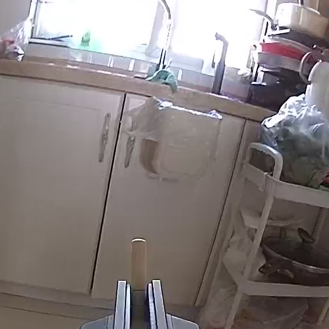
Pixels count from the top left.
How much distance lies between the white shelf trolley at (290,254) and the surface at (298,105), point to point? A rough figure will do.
Approximately 0.43 m.
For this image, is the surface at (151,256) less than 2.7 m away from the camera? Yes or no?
Yes
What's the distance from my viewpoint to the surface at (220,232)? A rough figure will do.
Somewhere near 1.12 m.
